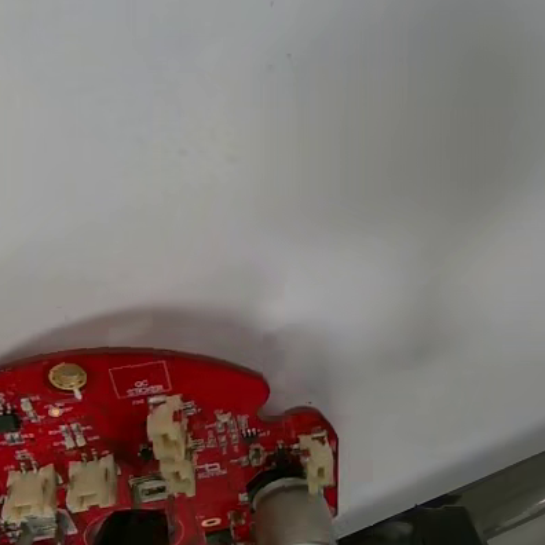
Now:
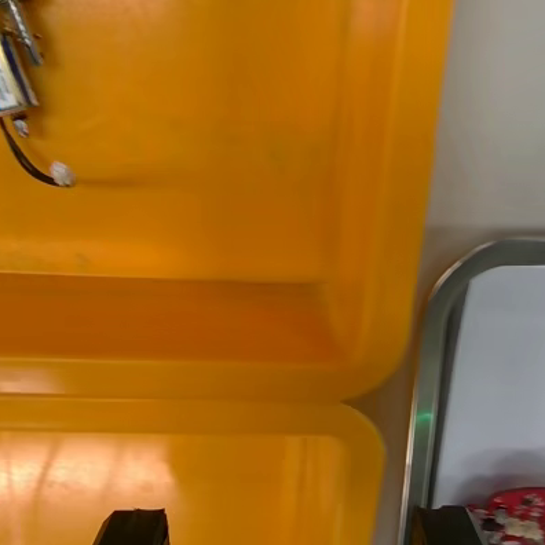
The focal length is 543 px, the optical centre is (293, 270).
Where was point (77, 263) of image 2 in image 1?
out of view
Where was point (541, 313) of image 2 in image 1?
out of view
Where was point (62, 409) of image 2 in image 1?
out of view
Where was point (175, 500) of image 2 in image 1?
out of view
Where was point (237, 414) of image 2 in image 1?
out of view
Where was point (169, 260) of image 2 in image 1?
out of view
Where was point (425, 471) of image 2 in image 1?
out of view
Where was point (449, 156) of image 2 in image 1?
out of view
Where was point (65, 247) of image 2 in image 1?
out of view
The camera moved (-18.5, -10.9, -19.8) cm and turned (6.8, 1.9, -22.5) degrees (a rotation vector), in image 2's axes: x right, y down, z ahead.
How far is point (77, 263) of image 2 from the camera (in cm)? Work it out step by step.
Match in image 1: out of view, so can't triangulate
Estimated depth ≈ 23.8 cm
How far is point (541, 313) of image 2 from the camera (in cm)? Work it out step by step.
Match in image 1: out of view, so can't triangulate
Estimated depth ≈ 26.4 cm
